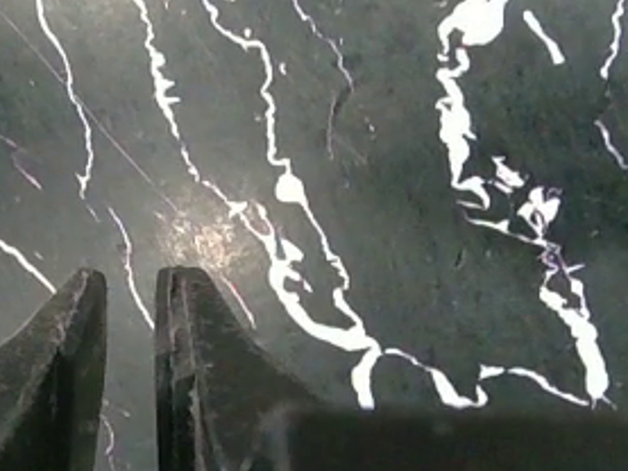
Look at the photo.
So which is further, the point at (388, 469) or the point at (153, 60)?
=> The point at (153, 60)
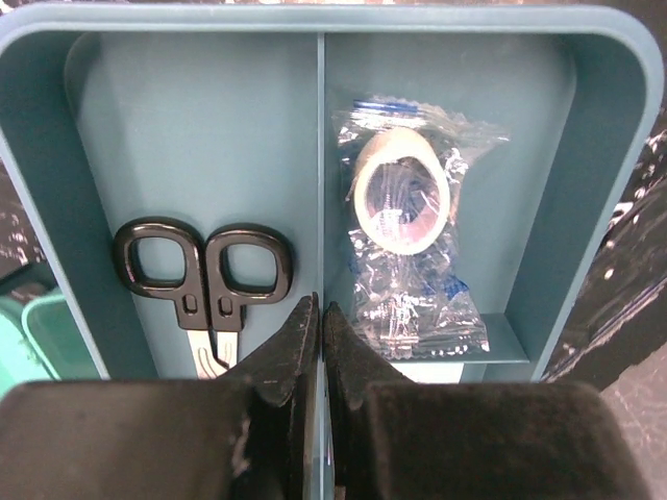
So which is further, the point at (666, 181) or the point at (163, 195)?
=> The point at (666, 181)
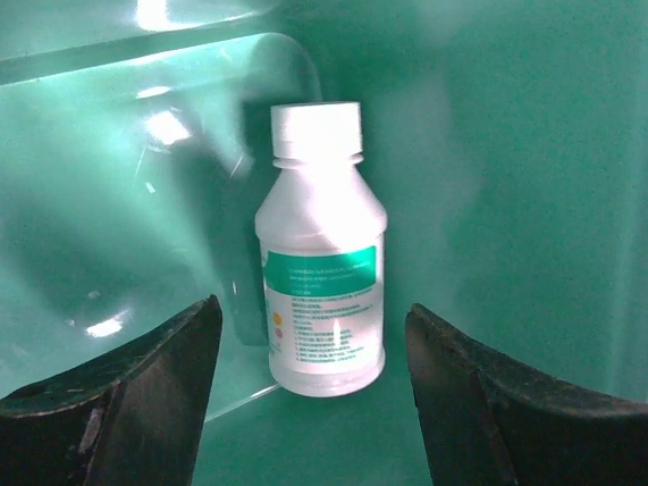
So which is further, the point at (58, 118) or the point at (242, 480)?
=> The point at (242, 480)
